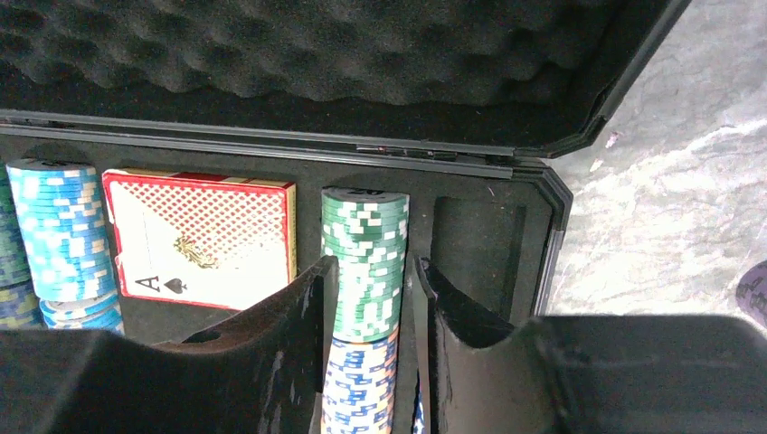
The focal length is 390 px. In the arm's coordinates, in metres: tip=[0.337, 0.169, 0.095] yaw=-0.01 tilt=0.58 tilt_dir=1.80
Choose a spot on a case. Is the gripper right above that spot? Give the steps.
Case: pixel (416, 99)
Going straight down, the gripper lands at: (384, 245)
Offset right in the picture: about 0.011 m
Offset up in the picture: about 0.059 m
Picture right, in the arm's axes = (cos(yaw), sin(yaw)) = (cos(-0.01), sin(-0.01)) = (1.000, -0.010)
Picture up, in the arm's axes = (-sin(yaw), cos(yaw)) = (0.010, 1.000)
Move = offset right * picture right + offset up * picture up = 0.011 * (1.000, -0.010) + 0.059 * (0.010, 1.000) = (0.012, 0.059) m
Goal = tip + move = (0.337, 0.169) + (0.012, 0.059) = (0.349, 0.228) m
Length of the move = sqrt(0.012^2 + 0.059^2) = 0.060 m
Lined up (within 0.02 m)? 0.060 >= 0.02, so no
